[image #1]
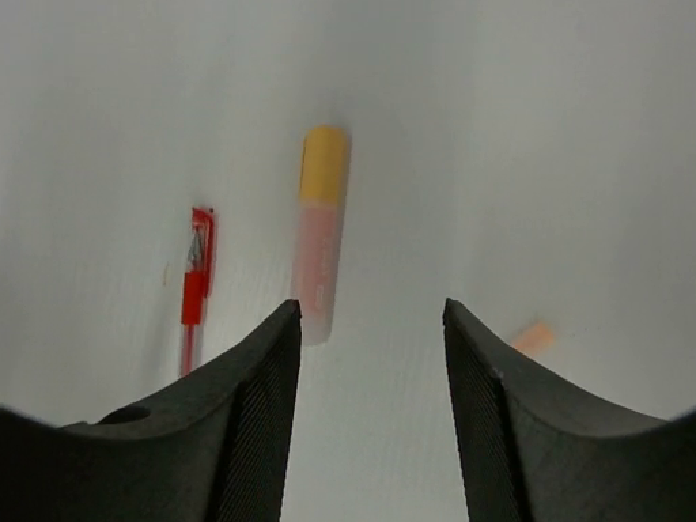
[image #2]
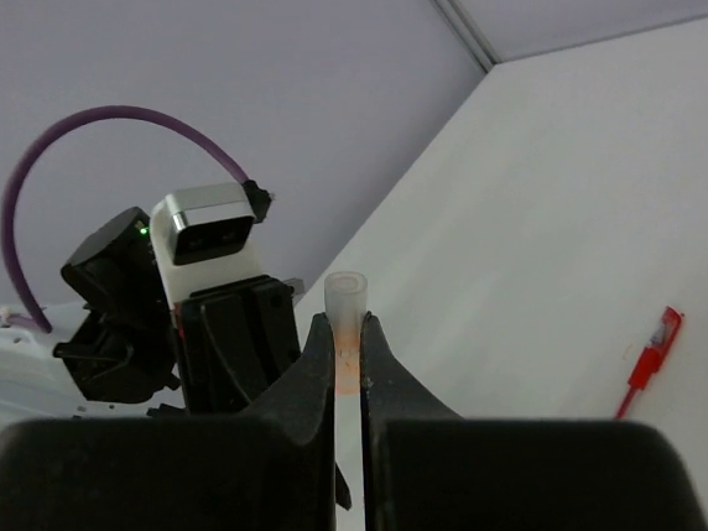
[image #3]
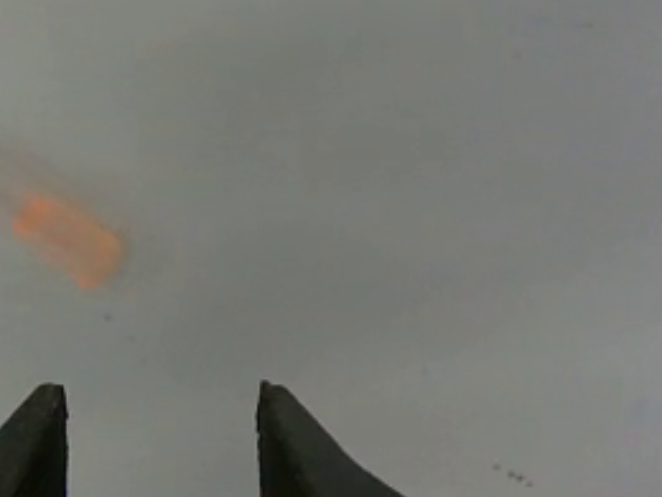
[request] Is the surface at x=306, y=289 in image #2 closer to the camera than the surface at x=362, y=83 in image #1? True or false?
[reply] false
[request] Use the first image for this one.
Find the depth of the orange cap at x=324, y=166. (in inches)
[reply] 11.1
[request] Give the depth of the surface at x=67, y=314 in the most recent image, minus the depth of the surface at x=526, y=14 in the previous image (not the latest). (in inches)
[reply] -21.2
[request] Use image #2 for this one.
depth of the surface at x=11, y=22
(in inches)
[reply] 24.5
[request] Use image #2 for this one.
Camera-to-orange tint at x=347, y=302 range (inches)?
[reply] 5.2
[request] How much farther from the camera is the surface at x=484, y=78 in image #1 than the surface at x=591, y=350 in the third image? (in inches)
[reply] 1.5
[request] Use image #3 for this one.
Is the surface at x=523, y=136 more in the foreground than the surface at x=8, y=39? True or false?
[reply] false
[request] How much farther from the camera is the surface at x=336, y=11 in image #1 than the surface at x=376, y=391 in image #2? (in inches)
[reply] 8.4
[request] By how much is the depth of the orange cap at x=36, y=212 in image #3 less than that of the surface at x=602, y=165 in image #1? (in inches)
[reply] 3.4
